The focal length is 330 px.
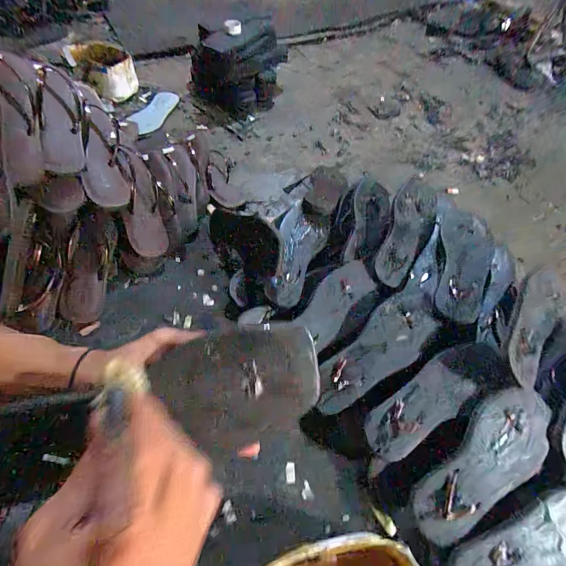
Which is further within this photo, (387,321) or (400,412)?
(387,321)

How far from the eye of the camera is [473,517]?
38.3cm

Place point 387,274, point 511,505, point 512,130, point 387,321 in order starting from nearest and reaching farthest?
point 511,505, point 387,321, point 387,274, point 512,130

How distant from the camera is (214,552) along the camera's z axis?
38.8cm

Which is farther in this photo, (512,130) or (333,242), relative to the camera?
(512,130)

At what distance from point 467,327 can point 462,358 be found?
0.05 metres

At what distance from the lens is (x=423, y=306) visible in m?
0.53

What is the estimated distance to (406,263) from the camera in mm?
590

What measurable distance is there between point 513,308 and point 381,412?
25.7cm

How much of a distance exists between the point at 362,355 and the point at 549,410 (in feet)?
0.79

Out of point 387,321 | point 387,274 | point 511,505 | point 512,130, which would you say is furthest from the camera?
point 512,130

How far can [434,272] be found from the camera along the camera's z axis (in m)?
0.57

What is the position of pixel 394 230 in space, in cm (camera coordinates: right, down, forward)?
(20.2, -9.6, 60.3)

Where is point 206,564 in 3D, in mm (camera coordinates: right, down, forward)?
(-88, 323, 379)

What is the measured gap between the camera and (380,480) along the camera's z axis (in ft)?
1.40

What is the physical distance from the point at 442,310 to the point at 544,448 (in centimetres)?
20.7

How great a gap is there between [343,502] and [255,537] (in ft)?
0.38

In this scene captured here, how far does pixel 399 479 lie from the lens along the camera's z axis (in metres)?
0.42

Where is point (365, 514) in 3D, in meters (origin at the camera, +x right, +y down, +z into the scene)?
(0.102, 0.286, 0.412)

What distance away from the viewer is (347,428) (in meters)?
0.45

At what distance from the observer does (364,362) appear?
0.48m

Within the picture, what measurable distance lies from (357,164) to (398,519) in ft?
2.43

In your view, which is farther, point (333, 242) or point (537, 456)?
point (333, 242)
